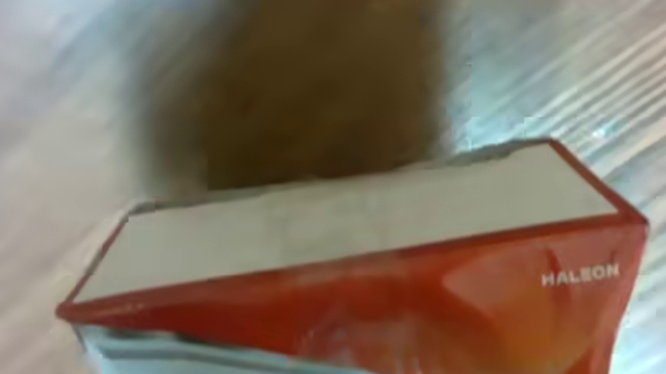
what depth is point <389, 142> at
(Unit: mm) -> The camera is 123mm from point <389, 142>.
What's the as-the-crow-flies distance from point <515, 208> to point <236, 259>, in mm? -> The distance is about 35mm.
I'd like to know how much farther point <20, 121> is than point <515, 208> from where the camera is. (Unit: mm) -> I'd say 52mm.
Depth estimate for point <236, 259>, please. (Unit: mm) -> Its depth is about 65mm.
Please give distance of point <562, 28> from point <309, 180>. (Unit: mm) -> I'd say 65mm.
